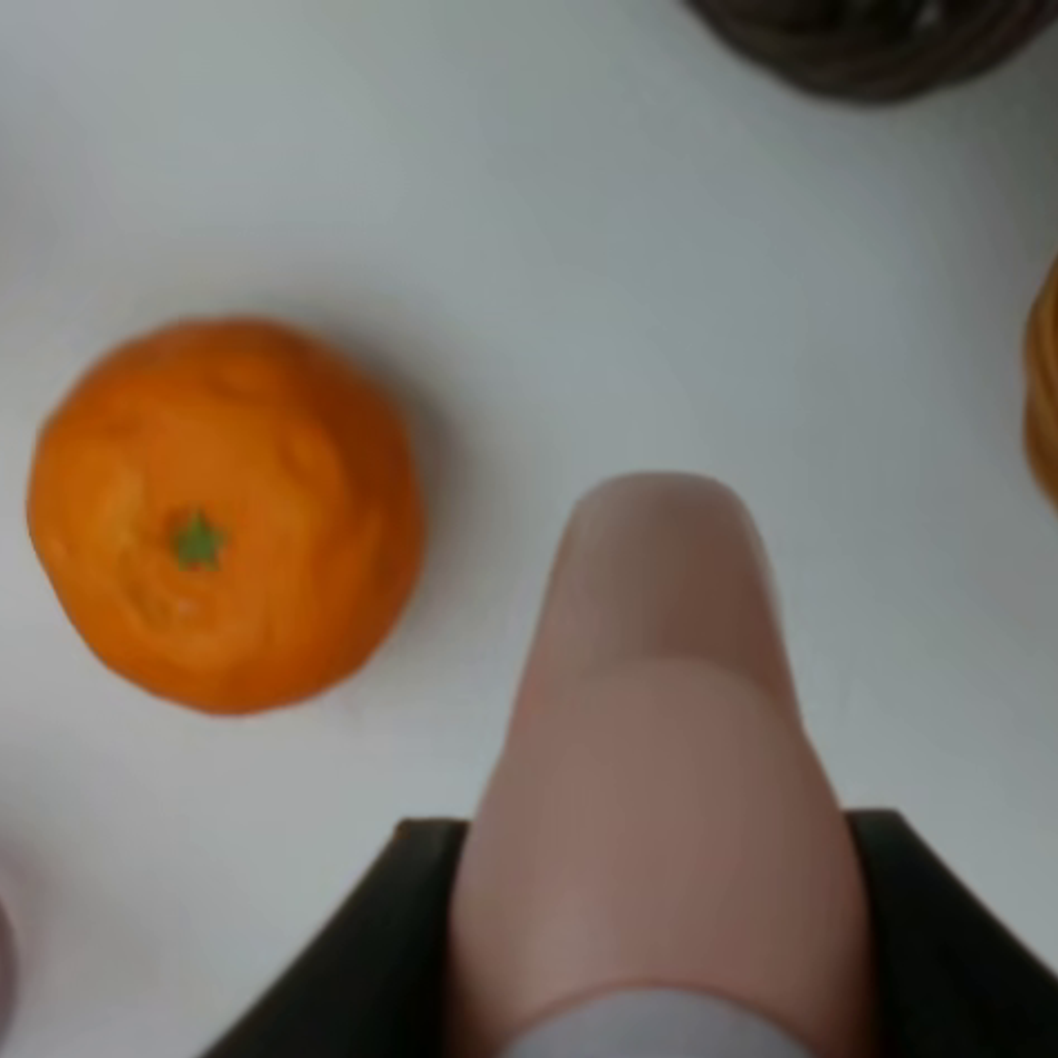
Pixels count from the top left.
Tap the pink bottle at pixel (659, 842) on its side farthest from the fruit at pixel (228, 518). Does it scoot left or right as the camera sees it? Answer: left
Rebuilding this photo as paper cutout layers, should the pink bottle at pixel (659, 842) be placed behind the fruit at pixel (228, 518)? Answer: no
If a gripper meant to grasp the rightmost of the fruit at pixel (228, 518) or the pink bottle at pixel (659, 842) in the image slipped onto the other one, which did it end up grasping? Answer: the fruit
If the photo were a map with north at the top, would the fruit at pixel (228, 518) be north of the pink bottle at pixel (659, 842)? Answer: yes
